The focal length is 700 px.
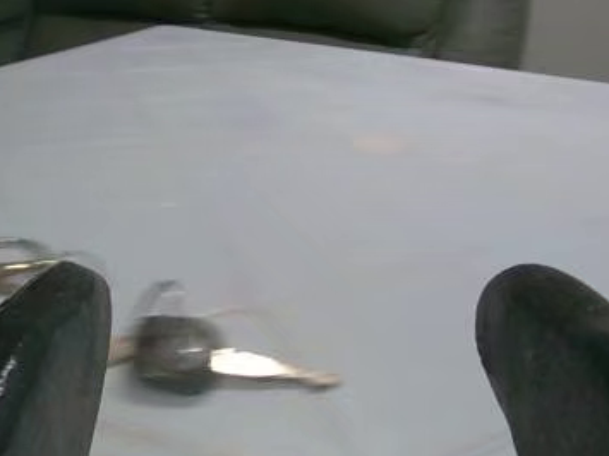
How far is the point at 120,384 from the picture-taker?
242 millimetres

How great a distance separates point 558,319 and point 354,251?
27.5 centimetres

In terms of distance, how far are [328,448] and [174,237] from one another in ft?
0.527

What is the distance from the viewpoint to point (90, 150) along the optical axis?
463 millimetres

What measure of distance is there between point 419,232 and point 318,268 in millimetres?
79

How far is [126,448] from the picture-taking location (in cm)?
21.7

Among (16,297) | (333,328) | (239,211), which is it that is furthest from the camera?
(239,211)

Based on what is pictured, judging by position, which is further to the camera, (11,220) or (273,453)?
(11,220)

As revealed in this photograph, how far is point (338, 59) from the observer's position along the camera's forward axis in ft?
2.967

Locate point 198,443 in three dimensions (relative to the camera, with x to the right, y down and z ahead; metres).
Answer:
(-0.035, 0.070, 0.222)

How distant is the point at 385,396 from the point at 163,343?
3.30 inches

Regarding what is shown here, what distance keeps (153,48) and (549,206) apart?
56.9 cm

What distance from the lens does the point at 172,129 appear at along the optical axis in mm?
524

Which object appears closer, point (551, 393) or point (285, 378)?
point (551, 393)

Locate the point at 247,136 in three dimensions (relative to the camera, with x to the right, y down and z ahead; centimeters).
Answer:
(-4.3, -6.9, 52.7)

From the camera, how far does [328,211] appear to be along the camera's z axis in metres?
0.406

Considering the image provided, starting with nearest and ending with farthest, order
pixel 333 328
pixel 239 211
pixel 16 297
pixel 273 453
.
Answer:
1. pixel 16 297
2. pixel 273 453
3. pixel 333 328
4. pixel 239 211

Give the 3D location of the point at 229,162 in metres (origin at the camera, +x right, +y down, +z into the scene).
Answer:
(-0.051, -0.044, 0.467)

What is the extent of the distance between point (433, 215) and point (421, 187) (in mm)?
45

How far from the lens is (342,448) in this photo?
0.748 feet

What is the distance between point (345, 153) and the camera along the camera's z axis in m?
0.507

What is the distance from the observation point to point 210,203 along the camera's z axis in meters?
0.399
